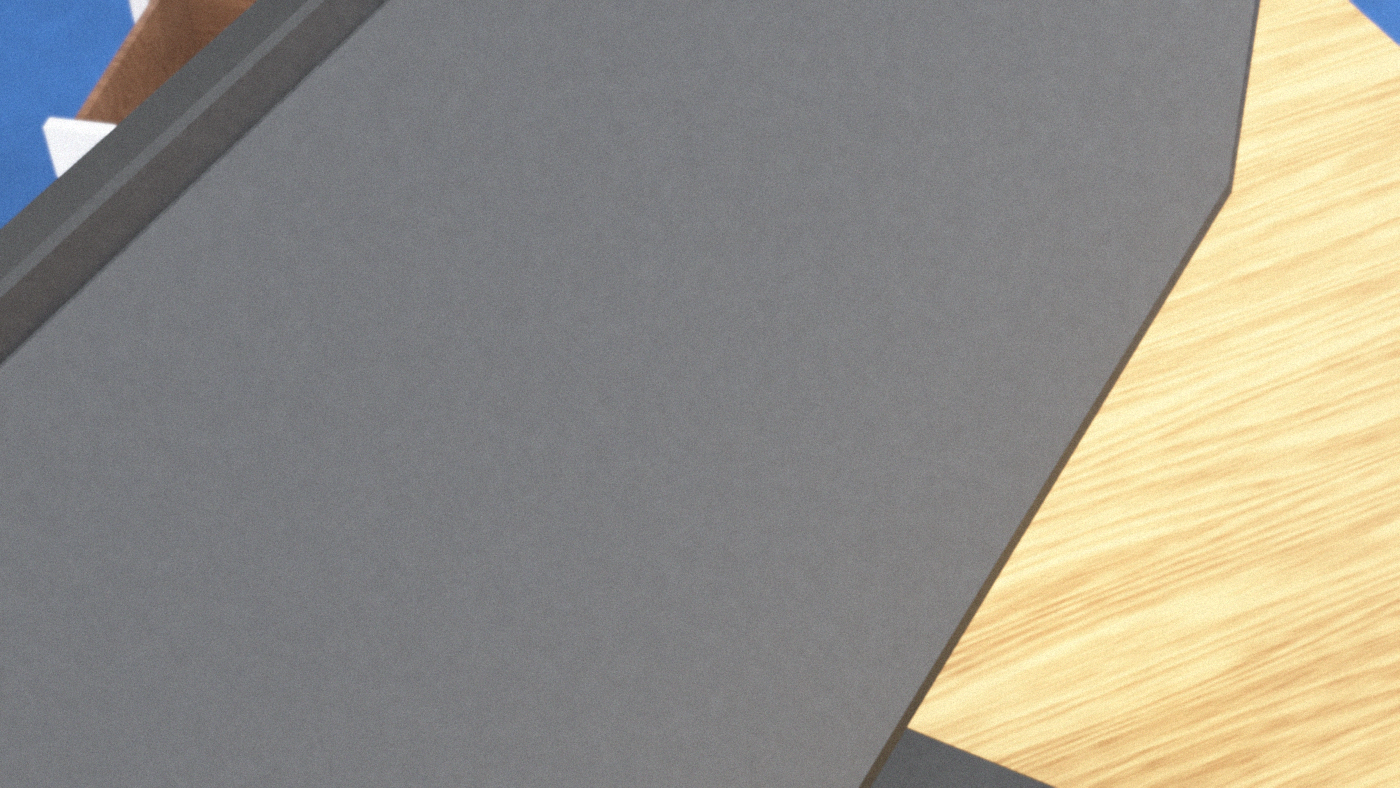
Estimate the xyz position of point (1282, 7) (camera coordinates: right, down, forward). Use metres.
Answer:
(0.265, -0.176, 1.118)

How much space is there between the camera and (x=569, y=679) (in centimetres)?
46.4

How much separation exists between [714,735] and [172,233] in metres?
0.273

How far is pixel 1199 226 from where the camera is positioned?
0.831 meters

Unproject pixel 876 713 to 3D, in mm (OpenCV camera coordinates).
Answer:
(48, 87, 665)

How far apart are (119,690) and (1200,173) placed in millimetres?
549

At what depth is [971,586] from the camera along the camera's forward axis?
0.712 m

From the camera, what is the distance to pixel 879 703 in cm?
66.4

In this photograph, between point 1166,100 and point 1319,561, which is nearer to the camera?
point 1166,100

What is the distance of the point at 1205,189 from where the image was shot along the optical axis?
0.820m

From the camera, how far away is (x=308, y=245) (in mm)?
332

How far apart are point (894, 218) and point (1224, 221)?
1.641 feet

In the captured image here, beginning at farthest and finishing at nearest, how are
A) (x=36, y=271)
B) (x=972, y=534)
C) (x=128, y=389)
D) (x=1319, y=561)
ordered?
(x=1319, y=561) > (x=972, y=534) > (x=128, y=389) > (x=36, y=271)

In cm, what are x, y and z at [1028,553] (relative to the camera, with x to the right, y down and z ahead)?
(11.9, 5.8, 88.8)

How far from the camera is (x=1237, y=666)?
0.847 meters

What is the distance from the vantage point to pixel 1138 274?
2.537ft

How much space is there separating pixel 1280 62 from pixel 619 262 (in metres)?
0.729

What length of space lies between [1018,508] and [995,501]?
2.9 cm

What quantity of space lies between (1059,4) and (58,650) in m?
0.363

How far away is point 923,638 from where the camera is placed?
68.3cm

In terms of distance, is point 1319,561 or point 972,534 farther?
point 1319,561

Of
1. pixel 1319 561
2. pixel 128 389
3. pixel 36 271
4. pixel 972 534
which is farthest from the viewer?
pixel 1319 561
